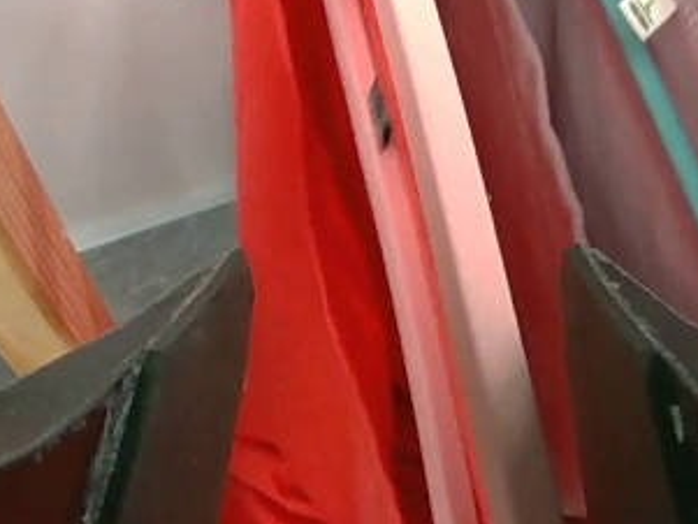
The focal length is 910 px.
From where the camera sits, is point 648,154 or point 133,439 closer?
point 133,439

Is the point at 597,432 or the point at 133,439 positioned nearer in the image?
the point at 133,439

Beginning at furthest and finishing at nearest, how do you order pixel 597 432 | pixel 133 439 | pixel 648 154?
pixel 648 154
pixel 597 432
pixel 133 439

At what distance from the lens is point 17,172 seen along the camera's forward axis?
0.702 feet

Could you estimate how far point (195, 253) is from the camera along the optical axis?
0.645 meters

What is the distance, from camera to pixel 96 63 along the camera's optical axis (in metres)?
0.522

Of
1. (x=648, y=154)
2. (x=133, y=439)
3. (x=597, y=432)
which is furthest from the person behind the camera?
(x=648, y=154)

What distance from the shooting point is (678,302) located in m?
0.226

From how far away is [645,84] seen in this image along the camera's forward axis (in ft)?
0.694

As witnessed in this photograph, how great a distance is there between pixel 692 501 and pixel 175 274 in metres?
0.578

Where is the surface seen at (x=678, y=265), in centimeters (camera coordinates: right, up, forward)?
(8.2, -0.1, 22.3)

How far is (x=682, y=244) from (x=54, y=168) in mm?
457

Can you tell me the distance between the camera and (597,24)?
0.227 m

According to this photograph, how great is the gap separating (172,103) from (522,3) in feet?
1.153

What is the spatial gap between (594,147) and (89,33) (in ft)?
1.125

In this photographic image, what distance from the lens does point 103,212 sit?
641 mm

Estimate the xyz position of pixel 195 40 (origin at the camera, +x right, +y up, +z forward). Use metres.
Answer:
(-0.090, 0.131, 0.533)

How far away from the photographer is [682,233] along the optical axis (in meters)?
0.218

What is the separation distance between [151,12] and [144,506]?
44.7 centimetres

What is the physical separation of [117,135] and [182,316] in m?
0.489

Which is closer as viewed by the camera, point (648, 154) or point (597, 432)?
point (597, 432)

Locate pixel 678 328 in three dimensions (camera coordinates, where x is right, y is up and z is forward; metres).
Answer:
(0.039, -0.008, 0.108)

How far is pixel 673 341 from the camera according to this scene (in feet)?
0.335
